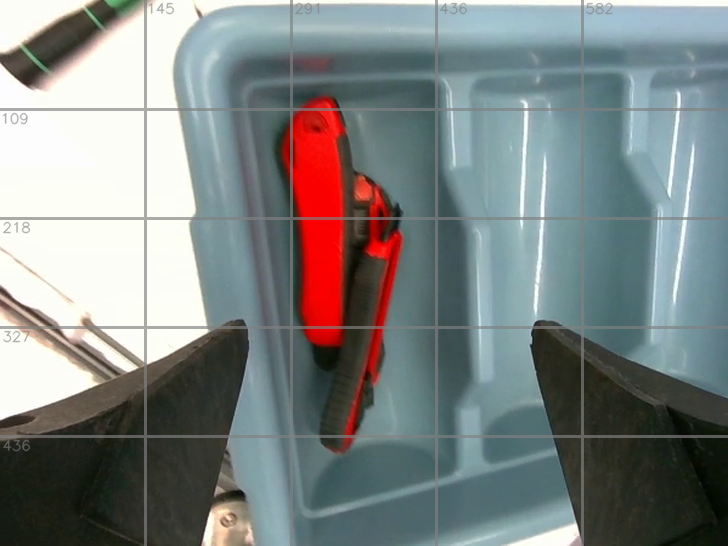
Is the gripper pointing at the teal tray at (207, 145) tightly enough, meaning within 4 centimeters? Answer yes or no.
no
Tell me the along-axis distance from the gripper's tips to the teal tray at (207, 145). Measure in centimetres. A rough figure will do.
8 centimeters
